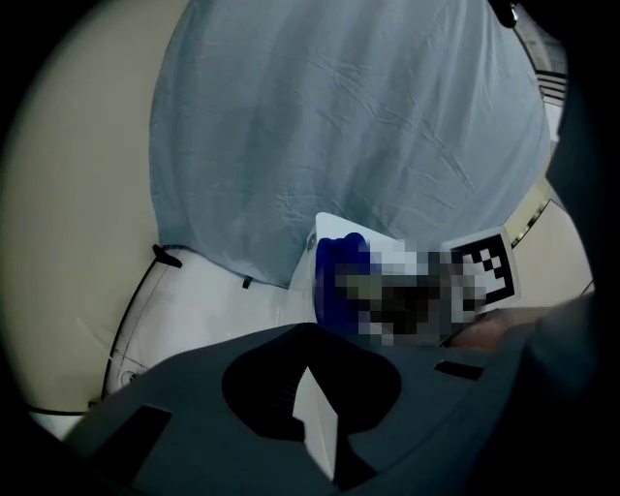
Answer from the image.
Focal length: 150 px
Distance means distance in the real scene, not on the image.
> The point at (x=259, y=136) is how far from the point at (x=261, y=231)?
Straight line: 31.1 centimeters.
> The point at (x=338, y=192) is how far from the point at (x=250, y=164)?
Straight line: 28.7 centimeters.
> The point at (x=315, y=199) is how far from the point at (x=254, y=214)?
Straight line: 21.5 centimeters.
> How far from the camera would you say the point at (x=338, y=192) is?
The point at (x=338, y=192) sits about 44.1 centimeters away.
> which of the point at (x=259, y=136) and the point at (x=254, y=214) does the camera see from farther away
Farther: the point at (x=254, y=214)
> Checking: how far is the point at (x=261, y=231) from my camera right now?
Approximately 51.3 centimeters.
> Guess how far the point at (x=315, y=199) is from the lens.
It's 45.4 centimeters away.
